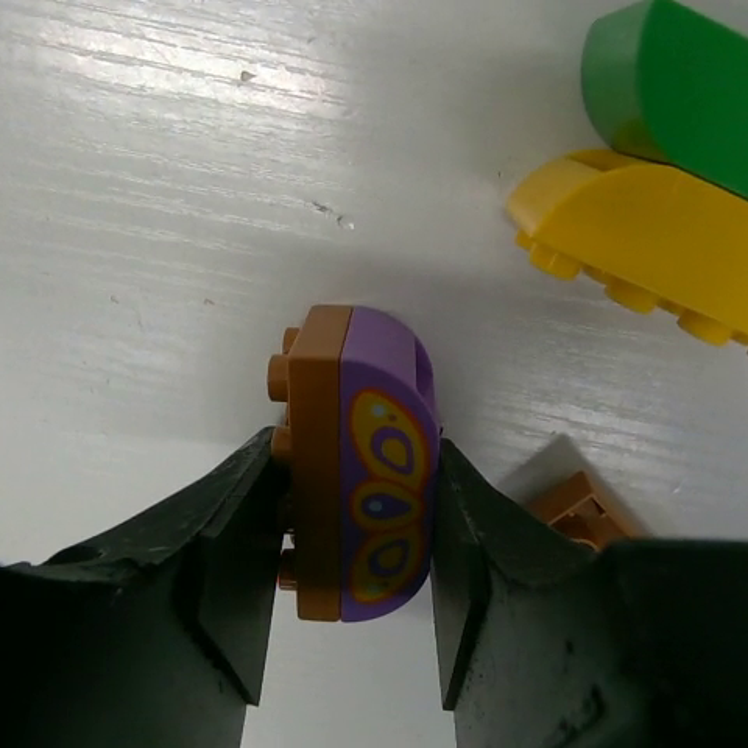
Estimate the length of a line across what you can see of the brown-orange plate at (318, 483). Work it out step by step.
Real size ~ 6.8 cm
Edges: (299, 618), (311, 308)
Size in the image = sqrt((311 - 299)**2 + (618 - 308)**2) = 310 px
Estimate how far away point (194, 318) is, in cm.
14.2
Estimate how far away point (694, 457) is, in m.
0.151
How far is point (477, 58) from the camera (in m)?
0.118
